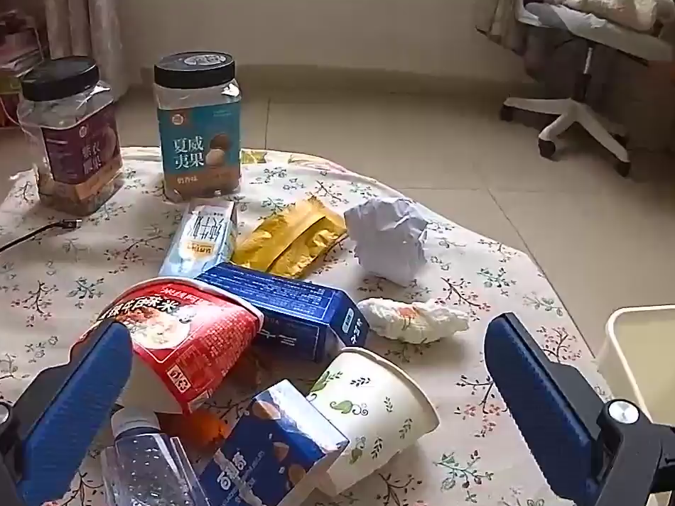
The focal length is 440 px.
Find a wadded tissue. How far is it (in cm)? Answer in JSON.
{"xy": [414, 321], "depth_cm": 32.9}
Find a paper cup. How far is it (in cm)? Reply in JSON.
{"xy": [375, 413], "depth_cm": 23.1}
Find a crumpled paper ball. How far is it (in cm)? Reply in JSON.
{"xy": [389, 239], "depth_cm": 38.0}
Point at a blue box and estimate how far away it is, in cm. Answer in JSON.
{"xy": [297, 306], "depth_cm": 30.4}
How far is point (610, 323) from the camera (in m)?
0.346
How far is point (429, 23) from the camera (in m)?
1.563
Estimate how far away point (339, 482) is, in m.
0.209
